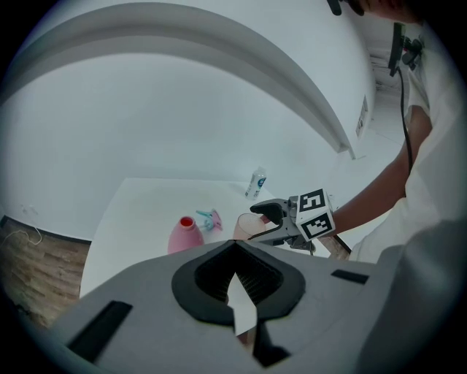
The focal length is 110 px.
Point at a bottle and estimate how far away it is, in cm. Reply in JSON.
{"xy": [258, 177], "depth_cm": 51.5}
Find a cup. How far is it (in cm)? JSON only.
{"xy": [250, 225], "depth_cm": 28.3}
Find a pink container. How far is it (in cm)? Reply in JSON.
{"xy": [185, 235], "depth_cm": 16.9}
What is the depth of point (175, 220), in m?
0.332
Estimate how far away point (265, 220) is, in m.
0.317
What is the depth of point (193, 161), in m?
0.568
